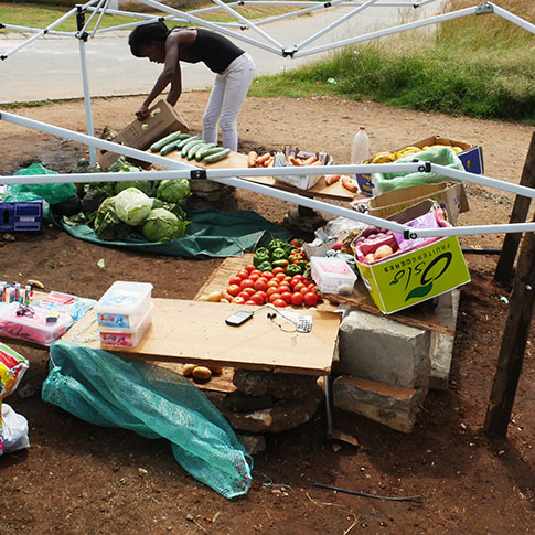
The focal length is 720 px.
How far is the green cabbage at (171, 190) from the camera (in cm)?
703.1
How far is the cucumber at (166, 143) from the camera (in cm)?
739.6
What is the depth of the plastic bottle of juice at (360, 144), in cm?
707.0
